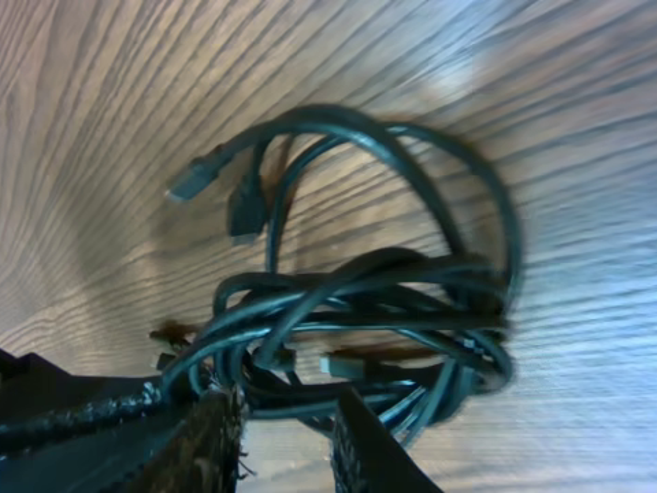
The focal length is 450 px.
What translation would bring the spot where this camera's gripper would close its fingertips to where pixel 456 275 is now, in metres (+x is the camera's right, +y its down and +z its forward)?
(0.047, -0.025, 0.046)

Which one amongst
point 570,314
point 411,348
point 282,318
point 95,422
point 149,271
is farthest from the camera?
point 149,271

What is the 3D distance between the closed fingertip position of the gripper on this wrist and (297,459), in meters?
0.207

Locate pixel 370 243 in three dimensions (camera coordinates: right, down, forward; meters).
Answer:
(0.017, -0.001, 0.182)

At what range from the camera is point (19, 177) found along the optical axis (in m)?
0.285

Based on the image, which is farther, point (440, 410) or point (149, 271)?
point (149, 271)

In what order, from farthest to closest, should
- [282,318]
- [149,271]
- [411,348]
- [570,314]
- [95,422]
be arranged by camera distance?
1. [149,271]
2. [411,348]
3. [570,314]
4. [95,422]
5. [282,318]

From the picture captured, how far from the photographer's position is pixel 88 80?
21.4 cm

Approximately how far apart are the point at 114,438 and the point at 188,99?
138mm

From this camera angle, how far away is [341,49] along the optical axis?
0.153 meters

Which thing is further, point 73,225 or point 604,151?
point 73,225

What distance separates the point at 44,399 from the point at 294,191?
11.8 cm

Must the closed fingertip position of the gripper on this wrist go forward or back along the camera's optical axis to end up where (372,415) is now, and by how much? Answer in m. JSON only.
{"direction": "back", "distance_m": 0.017}

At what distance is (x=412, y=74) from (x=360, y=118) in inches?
0.92

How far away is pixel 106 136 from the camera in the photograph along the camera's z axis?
226 millimetres

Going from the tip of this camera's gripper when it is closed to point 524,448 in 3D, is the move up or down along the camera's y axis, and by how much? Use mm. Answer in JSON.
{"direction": "down", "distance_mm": 50}

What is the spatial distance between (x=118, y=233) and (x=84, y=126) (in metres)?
0.064

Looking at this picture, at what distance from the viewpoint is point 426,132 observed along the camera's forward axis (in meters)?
0.152

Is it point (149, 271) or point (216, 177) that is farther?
point (149, 271)

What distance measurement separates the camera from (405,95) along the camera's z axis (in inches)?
5.89

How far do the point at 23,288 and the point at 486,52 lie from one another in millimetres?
393

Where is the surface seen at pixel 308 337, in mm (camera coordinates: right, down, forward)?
(-10, 45, 220)

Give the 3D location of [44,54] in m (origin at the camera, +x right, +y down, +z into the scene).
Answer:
(-0.150, -0.101, 0.220)

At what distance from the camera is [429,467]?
22.4cm

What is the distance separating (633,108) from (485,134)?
3.8 centimetres

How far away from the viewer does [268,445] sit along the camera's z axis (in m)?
0.285

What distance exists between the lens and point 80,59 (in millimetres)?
210
